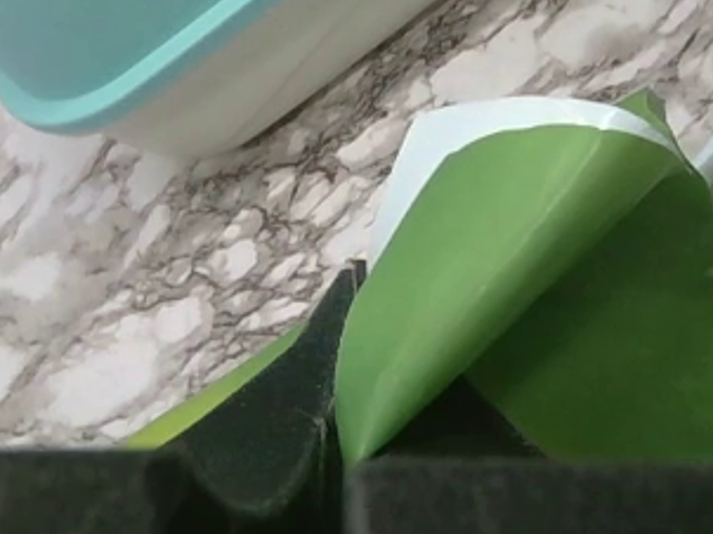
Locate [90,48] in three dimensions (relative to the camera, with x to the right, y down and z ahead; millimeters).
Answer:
(-118, -97, 411)

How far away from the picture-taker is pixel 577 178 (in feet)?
0.289

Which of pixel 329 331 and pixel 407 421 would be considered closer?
pixel 407 421

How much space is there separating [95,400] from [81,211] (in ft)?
0.411

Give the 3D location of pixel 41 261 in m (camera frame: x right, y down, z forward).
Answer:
(-0.188, -0.005, 0.569)

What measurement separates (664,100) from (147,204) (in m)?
0.296

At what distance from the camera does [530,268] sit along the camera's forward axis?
3.48 inches

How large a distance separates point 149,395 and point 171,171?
0.131m

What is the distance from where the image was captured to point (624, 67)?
0.395 meters

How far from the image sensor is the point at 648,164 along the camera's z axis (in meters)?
0.092

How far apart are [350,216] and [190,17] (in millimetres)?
120

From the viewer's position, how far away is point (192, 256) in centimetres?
50.0

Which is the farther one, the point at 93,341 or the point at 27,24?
the point at 93,341

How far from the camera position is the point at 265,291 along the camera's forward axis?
463 millimetres

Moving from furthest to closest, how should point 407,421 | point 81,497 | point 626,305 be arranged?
point 626,305
point 407,421
point 81,497

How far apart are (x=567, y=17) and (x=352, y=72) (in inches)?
4.73

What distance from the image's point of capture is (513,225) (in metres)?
0.090

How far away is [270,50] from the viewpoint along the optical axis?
43.2 centimetres

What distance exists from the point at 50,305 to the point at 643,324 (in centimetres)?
47.9

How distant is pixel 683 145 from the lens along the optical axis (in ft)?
1.212

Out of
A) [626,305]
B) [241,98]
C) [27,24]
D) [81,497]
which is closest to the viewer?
[81,497]

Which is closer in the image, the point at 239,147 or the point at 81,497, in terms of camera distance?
the point at 81,497

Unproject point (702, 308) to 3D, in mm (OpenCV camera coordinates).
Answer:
(45, 5, 118)
